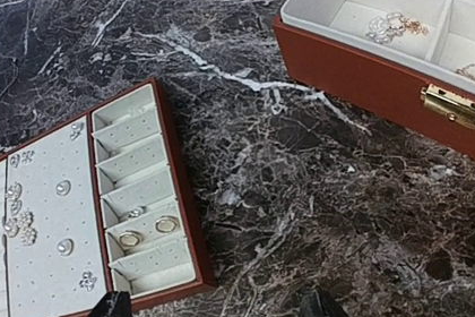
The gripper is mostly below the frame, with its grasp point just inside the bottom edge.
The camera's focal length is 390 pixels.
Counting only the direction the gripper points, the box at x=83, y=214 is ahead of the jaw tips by 12.9 centimeters.
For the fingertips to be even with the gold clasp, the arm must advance 8.8 centimeters.
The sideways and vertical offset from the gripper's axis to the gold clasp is 11.3 centimeters right and 1.9 centimeters up.
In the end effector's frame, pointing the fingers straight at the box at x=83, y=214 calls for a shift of 8.9 centimeters left and 7.9 centimeters down.
